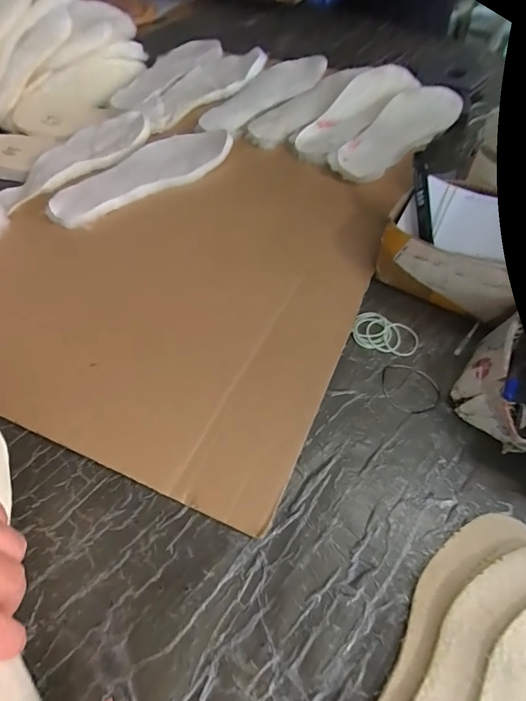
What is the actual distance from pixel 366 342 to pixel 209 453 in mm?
215

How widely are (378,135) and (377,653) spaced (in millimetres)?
641

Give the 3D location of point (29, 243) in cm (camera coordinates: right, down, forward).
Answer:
(-32.7, -15.0, 57.1)

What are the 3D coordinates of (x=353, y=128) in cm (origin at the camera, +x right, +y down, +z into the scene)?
(13.9, -34.1, 62.7)

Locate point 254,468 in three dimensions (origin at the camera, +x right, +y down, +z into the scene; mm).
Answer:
(-9, 113, 390)

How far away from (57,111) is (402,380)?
29.28 inches

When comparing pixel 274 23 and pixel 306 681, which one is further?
pixel 274 23

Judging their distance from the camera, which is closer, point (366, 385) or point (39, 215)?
point (366, 385)

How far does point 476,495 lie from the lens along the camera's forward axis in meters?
0.371

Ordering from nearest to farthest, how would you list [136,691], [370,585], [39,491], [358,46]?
1. [136,691]
2. [370,585]
3. [39,491]
4. [358,46]

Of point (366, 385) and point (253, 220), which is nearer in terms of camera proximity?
point (366, 385)

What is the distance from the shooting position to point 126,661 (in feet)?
1.003

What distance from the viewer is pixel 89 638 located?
0.315 metres

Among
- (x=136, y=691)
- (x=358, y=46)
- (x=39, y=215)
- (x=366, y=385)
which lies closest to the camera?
(x=136, y=691)

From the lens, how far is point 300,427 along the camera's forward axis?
41.2cm

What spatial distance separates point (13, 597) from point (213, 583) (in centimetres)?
16.5

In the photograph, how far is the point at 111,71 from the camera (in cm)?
80.0

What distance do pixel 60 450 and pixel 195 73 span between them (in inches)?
27.89

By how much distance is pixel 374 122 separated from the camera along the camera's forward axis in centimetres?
63.5

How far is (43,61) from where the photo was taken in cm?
74.2

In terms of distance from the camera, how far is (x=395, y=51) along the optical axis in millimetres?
863

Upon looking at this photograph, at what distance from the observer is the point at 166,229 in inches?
23.63

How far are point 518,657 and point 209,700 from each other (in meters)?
0.217
